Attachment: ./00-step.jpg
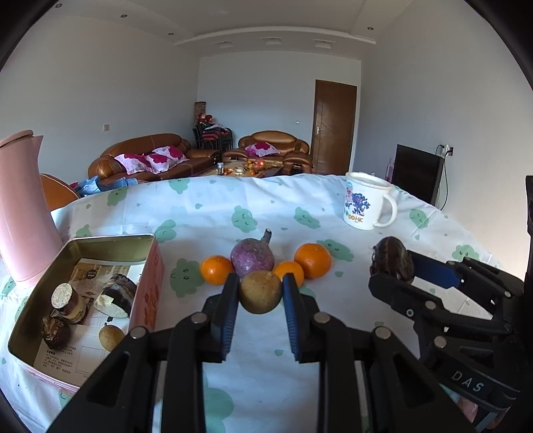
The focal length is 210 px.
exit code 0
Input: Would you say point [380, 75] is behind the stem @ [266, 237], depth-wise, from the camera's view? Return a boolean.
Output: True
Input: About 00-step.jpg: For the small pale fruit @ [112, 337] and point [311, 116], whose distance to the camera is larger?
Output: Point [311, 116] is the farther one.
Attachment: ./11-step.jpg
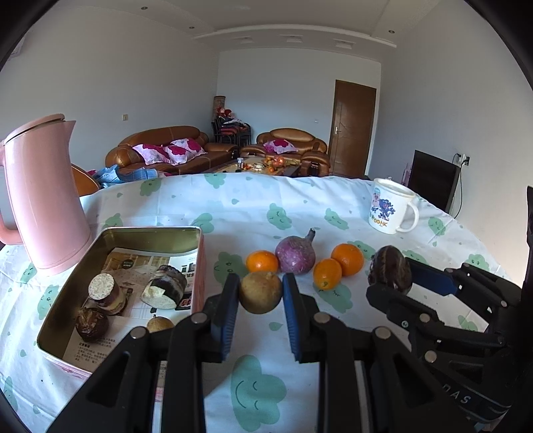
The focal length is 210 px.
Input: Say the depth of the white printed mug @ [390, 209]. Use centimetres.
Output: It's roughly 34.5 centimeters from the lens.
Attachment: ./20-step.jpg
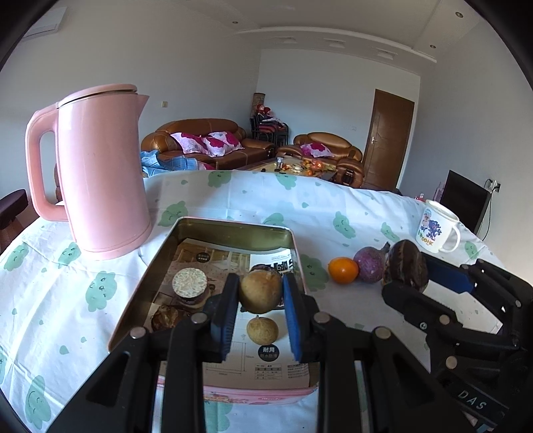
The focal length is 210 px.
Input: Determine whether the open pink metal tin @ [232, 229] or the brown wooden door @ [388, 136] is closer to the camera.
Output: Pretty sure it's the open pink metal tin.
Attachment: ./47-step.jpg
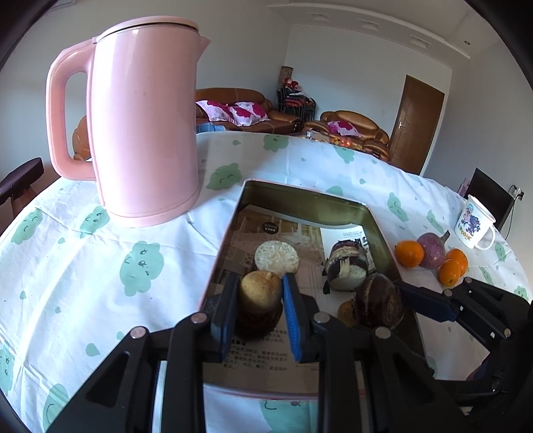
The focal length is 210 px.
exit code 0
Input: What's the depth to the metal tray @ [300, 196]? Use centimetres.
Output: Close to 23.0 centimeters.
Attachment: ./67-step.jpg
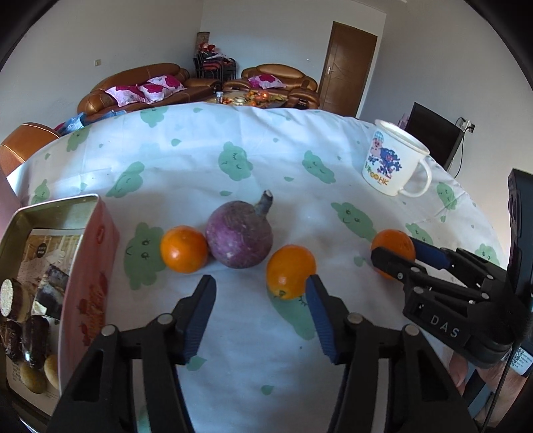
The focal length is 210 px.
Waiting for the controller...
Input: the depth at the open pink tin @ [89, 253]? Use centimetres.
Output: The camera is 10.5 centimeters from the open pink tin @ [89, 253].
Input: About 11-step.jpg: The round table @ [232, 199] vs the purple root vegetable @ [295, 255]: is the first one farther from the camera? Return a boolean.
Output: True
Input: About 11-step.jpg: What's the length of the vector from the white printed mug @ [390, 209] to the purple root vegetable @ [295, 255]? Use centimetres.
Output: About 25.2 centimeters, straight-line.
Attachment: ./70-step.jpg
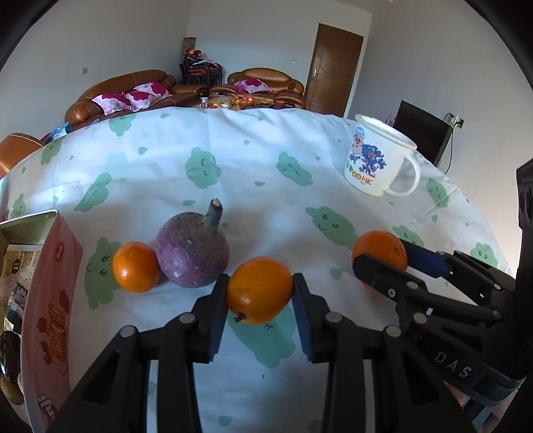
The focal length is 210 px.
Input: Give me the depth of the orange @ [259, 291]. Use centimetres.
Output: I'd estimate 9.7 centimeters.
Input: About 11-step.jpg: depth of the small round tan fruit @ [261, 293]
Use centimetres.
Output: The small round tan fruit @ [261, 293] sits about 10.3 centimeters away.
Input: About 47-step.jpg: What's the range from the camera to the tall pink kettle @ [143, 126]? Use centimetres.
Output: It's 15.2 centimeters away.
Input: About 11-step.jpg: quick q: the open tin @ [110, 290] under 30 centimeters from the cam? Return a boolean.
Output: True
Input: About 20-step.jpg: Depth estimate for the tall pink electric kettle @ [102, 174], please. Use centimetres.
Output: Its depth is about 18.6 centimeters.
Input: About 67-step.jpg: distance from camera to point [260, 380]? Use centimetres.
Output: 10.3 centimeters, roughly.
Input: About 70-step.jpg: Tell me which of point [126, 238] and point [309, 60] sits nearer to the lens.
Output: The nearer one is point [126, 238].
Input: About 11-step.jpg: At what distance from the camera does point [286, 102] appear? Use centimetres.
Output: It's roughly 362.4 centimeters from the lens.
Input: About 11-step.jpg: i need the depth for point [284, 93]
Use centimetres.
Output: Point [284, 93] sits about 355.0 centimeters away.
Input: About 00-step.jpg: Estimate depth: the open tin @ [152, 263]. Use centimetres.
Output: The camera is 19.4 centimeters from the open tin @ [152, 263].
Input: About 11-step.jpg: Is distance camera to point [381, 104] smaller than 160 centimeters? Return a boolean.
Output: False
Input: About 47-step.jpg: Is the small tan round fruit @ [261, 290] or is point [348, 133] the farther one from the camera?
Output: Probably point [348, 133].
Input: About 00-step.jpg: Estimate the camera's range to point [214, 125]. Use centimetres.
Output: Roughly 367.5 centimeters from the viewpoint.
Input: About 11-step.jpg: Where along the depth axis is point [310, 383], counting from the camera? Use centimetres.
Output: Around 13.0 centimeters.
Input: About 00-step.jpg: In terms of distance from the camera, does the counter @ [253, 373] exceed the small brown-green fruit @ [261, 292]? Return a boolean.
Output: True
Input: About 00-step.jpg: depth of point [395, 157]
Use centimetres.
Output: 160.9 centimeters from the camera.
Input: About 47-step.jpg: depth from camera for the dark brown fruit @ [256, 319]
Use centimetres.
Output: The camera is 11.8 centimeters from the dark brown fruit @ [256, 319].
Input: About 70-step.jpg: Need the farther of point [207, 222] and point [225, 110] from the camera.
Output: The more distant is point [225, 110].
